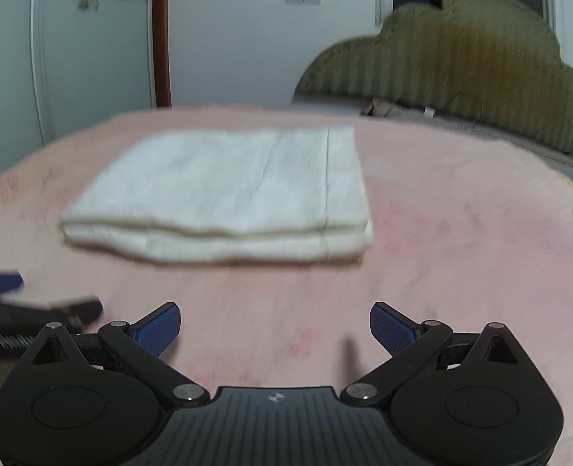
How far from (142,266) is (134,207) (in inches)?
2.14

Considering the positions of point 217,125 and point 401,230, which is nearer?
point 401,230

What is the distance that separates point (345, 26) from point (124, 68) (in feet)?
3.609

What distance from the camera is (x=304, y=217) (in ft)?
0.771

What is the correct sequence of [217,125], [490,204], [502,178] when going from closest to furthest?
[490,204], [502,178], [217,125]

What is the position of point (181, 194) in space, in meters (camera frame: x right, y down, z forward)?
(-0.100, -0.038, 0.271)

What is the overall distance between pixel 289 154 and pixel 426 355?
11.57 inches

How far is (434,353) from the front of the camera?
0.234 feet

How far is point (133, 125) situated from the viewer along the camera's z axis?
61.1cm

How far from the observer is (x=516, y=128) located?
3.852 feet

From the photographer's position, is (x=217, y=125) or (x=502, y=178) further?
(x=217, y=125)

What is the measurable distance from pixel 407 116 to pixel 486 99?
0.572 metres

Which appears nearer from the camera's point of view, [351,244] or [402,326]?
[402,326]

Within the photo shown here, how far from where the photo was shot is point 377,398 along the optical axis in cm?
5.5

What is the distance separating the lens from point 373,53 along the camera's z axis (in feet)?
3.857

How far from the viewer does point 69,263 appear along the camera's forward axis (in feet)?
0.709

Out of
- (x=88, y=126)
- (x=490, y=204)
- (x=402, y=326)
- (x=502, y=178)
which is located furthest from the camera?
(x=88, y=126)

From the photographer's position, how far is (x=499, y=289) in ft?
0.694

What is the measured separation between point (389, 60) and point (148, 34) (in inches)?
49.60

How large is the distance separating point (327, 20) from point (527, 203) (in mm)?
1277

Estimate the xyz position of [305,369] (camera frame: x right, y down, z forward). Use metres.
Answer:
(0.012, 0.079, 0.160)

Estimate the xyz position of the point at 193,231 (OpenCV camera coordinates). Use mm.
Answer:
(-71, -1, 218)

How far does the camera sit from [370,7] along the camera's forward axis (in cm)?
109.4
